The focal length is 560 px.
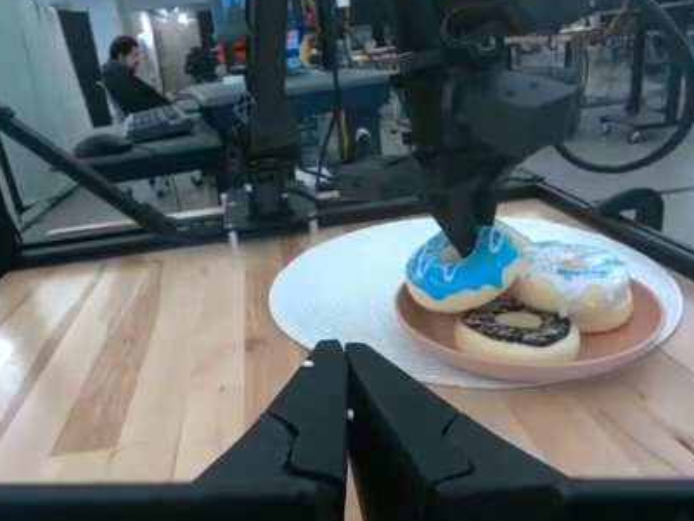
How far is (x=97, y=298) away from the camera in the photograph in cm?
59.6

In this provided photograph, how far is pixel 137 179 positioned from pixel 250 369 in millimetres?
780

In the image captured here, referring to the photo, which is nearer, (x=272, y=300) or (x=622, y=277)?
(x=622, y=277)

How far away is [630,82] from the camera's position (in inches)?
155.92

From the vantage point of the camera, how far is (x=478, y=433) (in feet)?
0.23

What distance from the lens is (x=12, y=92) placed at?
122.24 inches

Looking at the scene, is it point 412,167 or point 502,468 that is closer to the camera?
point 502,468

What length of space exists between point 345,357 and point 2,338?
54.8cm

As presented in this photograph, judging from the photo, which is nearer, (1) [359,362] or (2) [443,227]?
(1) [359,362]

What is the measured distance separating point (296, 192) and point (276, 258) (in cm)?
14.9

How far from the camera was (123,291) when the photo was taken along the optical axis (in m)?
0.61

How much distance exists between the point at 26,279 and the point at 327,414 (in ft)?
2.34

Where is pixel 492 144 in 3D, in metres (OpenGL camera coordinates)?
(0.089, 0.072, -0.362)

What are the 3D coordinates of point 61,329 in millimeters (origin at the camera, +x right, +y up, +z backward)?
(-283, -69, -530)

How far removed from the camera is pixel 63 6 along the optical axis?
331.5cm

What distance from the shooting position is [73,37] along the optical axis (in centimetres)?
339.7

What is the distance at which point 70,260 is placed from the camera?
2.348 feet

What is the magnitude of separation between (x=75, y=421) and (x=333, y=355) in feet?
1.20

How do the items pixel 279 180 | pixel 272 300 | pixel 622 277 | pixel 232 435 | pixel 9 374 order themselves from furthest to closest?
pixel 279 180 → pixel 272 300 → pixel 9 374 → pixel 622 277 → pixel 232 435

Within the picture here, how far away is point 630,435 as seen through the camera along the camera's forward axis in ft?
1.14

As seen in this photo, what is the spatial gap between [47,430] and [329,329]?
23.4cm

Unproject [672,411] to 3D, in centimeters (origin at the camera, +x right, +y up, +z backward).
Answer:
(19.8, -9.3, -36.5)

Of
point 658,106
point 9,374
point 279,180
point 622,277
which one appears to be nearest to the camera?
point 622,277
